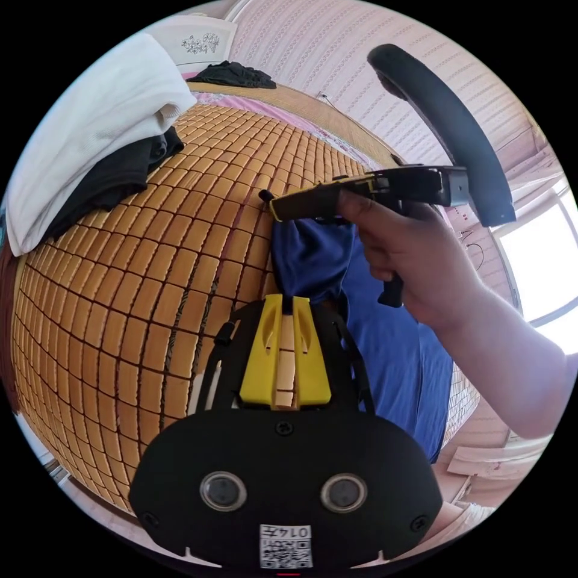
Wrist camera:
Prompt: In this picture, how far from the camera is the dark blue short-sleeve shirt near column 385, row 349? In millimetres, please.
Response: 232 mm

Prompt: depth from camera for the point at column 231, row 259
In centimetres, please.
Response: 17.3 cm

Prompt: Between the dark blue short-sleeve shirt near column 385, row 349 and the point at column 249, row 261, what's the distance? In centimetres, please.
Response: 23.2 cm

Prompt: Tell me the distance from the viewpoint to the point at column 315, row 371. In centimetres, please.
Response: 7.0 cm

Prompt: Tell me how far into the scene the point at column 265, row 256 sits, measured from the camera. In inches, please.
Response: 7.5 in

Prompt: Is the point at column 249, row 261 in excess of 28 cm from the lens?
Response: no

